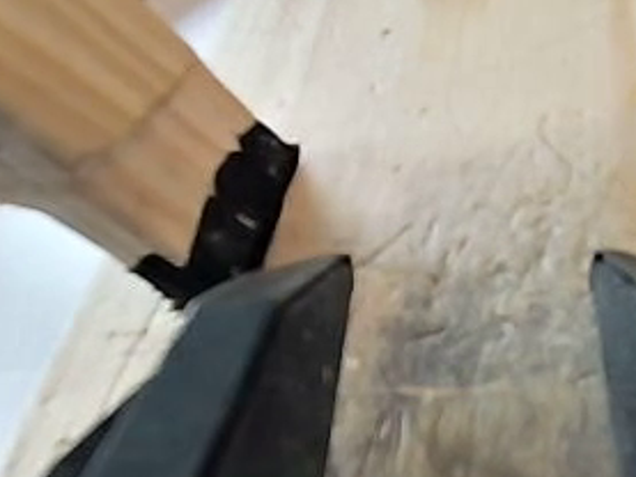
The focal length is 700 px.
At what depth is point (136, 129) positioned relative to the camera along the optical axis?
0.104 metres

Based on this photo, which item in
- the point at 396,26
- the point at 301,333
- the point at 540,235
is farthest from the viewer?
the point at 396,26

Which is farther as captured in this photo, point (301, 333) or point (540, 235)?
point (540, 235)

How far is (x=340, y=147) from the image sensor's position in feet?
0.444

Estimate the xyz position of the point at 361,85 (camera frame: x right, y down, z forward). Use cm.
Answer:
(0.9, -3.1, 14.4)

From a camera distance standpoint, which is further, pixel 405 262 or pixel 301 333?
pixel 405 262

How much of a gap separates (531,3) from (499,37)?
1.2 cm

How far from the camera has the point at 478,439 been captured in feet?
0.302

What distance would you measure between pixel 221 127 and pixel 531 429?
0.069m

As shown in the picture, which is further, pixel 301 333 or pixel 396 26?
pixel 396 26

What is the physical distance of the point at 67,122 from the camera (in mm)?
94

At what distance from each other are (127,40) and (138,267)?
3.3cm

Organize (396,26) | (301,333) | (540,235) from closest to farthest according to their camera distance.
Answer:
1. (301,333)
2. (540,235)
3. (396,26)

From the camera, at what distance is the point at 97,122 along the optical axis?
0.320ft

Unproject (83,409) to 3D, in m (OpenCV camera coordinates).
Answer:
(-0.036, 0.027, 0.118)

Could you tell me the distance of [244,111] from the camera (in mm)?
126

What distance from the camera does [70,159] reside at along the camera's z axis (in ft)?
0.311

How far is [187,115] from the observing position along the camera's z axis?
0.113 meters

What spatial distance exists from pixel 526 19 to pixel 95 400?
106 mm

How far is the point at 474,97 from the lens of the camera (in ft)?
0.429

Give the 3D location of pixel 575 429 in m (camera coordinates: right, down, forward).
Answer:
(0.034, 0.026, 0.088)

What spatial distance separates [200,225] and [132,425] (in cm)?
5.0

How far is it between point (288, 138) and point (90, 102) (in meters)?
0.050
